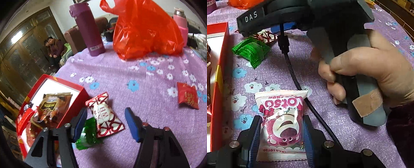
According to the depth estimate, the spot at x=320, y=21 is 3.8 inches from the camera.
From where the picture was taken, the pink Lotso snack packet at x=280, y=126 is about 4.0 inches away.
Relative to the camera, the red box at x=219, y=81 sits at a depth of 4.6 inches.
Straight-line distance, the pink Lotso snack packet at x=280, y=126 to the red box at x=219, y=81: 3.2 inches.
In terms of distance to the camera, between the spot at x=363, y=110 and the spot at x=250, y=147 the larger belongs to the spot at x=363, y=110.
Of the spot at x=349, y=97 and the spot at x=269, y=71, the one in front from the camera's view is the spot at x=349, y=97.
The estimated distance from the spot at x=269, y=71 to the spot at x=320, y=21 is 4.2 inches.
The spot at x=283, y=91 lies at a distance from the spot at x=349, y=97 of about 2.7 inches.
